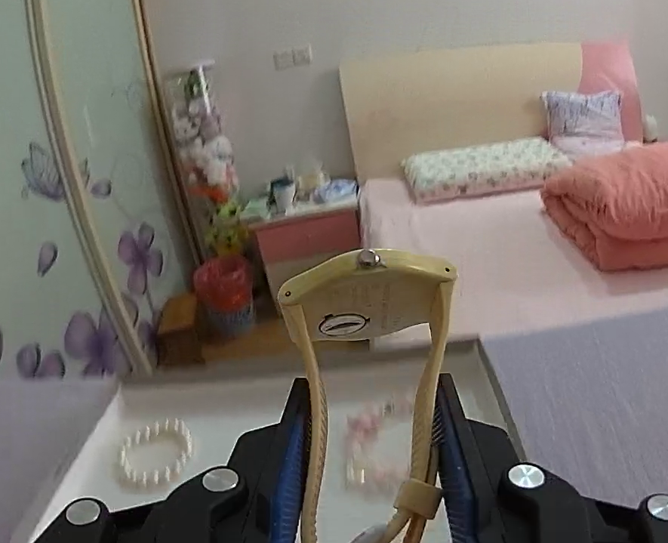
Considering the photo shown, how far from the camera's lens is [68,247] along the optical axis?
1342 millimetres

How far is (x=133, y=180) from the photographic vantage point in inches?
70.70

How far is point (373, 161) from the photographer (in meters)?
2.092

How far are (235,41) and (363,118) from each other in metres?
0.723

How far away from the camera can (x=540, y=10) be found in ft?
6.032

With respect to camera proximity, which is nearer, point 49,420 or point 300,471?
point 300,471

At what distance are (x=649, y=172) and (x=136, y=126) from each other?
1925mm

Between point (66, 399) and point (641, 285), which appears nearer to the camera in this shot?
point (66, 399)

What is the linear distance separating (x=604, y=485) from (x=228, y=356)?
1752 mm

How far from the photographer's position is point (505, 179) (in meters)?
1.666

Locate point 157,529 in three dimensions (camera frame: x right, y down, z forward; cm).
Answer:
(-3.2, 4.5, 6.9)

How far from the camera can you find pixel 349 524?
24.5 centimetres

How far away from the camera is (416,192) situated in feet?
5.772

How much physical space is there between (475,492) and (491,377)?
0.768 ft

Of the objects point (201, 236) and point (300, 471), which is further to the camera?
point (201, 236)

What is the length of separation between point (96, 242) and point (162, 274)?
0.512 m

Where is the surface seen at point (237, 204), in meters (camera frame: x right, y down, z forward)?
(-0.446, -0.307, 2.102)

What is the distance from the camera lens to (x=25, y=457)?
1.118 ft

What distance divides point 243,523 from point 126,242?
71.00 inches

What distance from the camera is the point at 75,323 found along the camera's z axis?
132.1 centimetres

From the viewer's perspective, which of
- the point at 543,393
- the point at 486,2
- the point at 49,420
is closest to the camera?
the point at 543,393

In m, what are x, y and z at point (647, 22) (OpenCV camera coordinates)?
(1.618, -1.333, 1.785)

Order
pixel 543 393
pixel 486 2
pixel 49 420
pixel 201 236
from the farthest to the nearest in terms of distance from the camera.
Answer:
pixel 201 236, pixel 486 2, pixel 49 420, pixel 543 393
